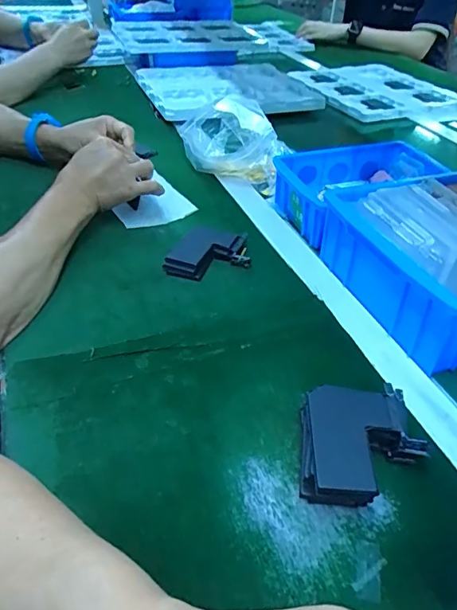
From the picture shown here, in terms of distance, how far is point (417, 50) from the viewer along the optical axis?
1487 millimetres

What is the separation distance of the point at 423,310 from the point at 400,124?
0.730 metres

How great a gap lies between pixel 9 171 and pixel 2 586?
2.162 ft

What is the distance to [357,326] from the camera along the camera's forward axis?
17.88 inches

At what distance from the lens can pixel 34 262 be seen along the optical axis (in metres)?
0.437

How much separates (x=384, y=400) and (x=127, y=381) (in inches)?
7.82

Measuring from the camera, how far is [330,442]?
30.9 centimetres

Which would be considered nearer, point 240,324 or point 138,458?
point 138,458

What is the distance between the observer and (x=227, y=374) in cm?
39.5

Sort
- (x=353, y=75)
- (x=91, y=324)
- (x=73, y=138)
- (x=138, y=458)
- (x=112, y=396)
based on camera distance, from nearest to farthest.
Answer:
(x=138, y=458), (x=112, y=396), (x=91, y=324), (x=73, y=138), (x=353, y=75)

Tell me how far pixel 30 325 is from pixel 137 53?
0.967 metres

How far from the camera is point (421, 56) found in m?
1.521

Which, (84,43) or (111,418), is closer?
(111,418)

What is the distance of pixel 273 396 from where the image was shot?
1.242 feet

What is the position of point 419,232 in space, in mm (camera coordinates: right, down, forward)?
(177, -67, 437)

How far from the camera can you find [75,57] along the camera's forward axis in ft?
3.346

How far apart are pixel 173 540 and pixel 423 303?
26.1cm

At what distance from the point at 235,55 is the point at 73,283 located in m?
1.040

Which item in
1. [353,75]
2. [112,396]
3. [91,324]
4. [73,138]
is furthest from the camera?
[353,75]

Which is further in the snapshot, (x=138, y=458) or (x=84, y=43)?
(x=84, y=43)

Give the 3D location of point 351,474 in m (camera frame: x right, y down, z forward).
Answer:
(0.075, 0.103, 0.287)

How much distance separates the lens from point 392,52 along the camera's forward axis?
1547 millimetres

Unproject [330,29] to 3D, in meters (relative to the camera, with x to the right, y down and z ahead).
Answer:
(0.321, -0.866, 1.483)
